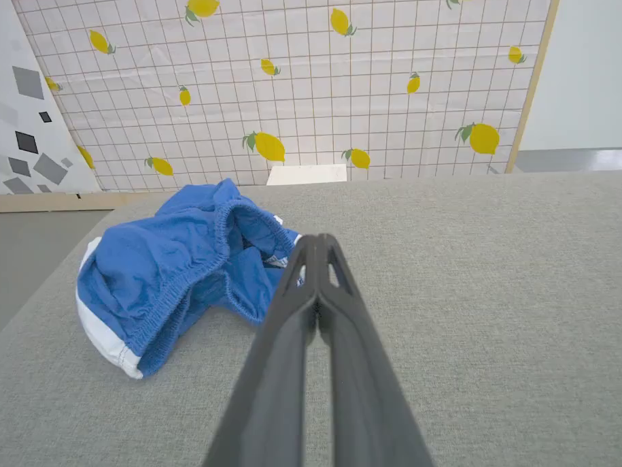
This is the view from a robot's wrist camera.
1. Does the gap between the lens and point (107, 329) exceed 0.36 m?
Nope.
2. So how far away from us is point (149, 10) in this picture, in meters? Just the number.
0.744
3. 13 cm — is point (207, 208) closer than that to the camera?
Nope.
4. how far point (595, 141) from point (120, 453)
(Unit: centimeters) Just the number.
142.8
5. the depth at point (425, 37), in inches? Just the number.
29.9
